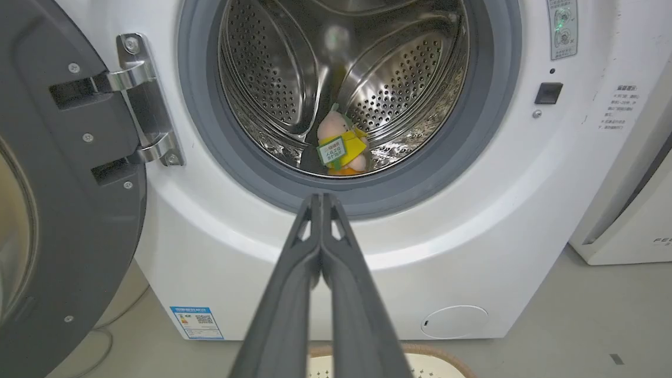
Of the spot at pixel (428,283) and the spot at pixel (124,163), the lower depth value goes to the spot at pixel (124,163).
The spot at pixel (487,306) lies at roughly 484 millimeters from the camera.
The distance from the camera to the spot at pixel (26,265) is 237 millimeters.
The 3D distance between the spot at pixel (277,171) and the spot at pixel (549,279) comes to 686 millimeters.
